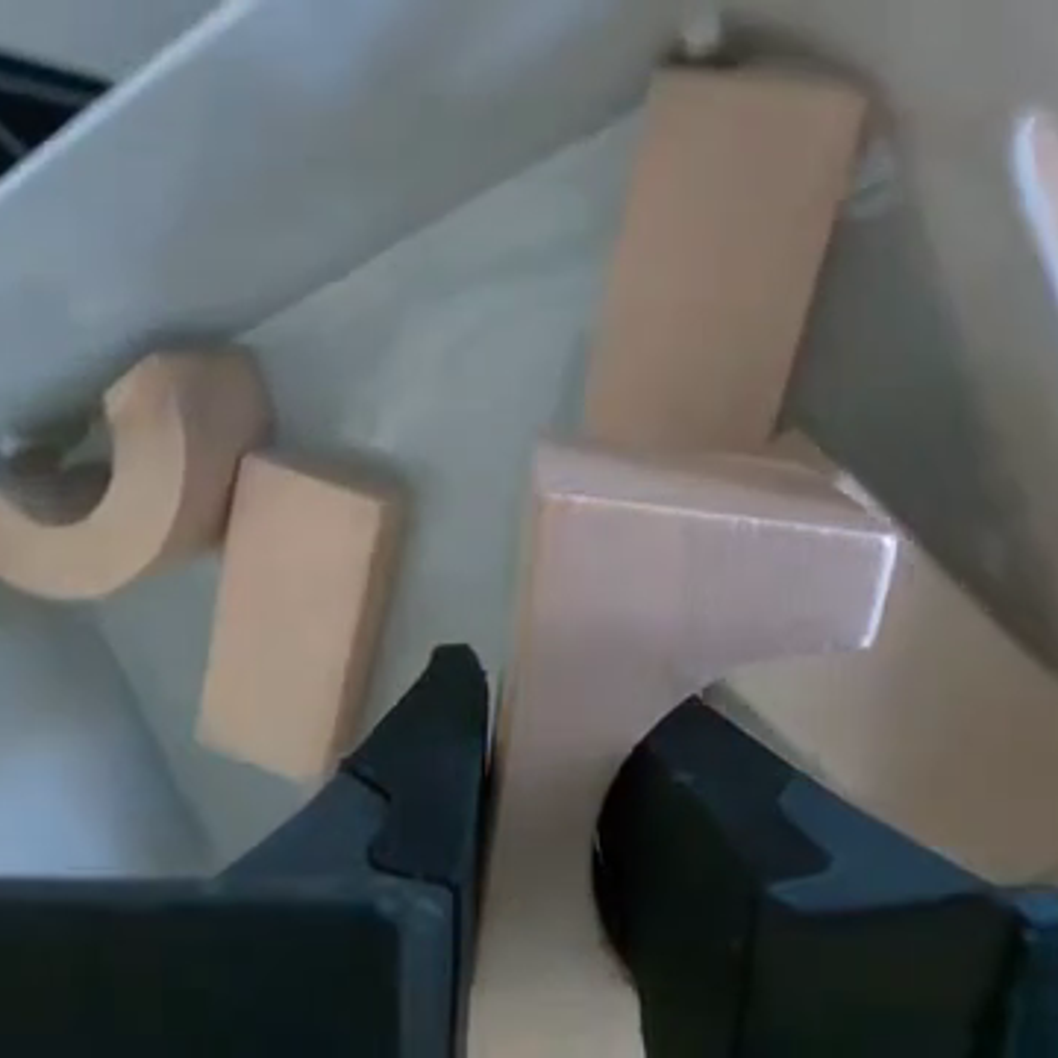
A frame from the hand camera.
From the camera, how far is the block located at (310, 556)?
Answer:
0.168 m
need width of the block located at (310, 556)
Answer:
0.030 m
